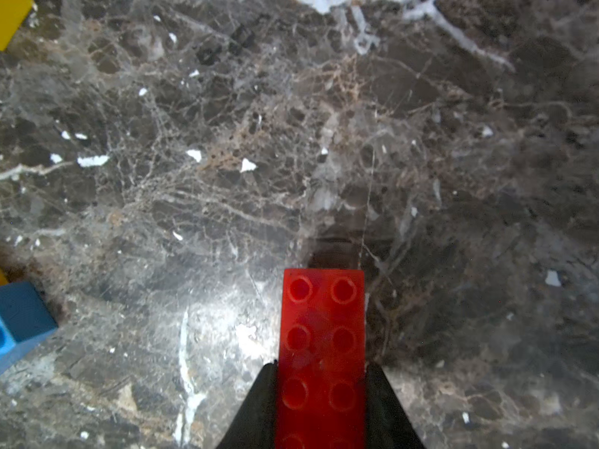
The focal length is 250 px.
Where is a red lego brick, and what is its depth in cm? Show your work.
Position in the image: (320, 387)
Endpoints: (279, 358), (364, 360)
Size in pixels = √((364 − 279)² + (360 − 358)²) = 85 px
Physical size ≈ 2.9 cm
Depth = focal length × physical size ÷ size in pixels = 250 × 2.9 ÷ 85 = 8.5 cm
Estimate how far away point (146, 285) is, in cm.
13.6
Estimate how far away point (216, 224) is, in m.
0.129
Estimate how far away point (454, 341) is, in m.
0.120
